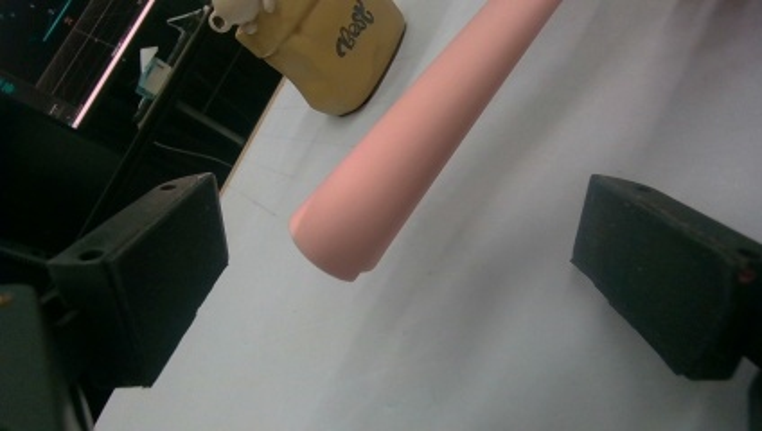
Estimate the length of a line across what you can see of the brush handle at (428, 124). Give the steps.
Physical size ~ 2.1 cm
Edges: (399, 99), (456, 149)
Size in the image = sqrt((456 - 399)**2 + (149 - 99)**2) = 76 px
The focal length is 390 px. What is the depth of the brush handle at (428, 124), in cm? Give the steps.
Depth = focal length * physical size / size in the image = 390 * 2.1 / 76 = 10.8 cm
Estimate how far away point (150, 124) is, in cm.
100.1
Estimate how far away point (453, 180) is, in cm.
15.6
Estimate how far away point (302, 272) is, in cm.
21.1
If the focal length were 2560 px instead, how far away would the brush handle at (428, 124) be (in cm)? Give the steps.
Depth = focal length * physical size / size in the image = 2560 * 2.1 / 76 = 70.7 cm
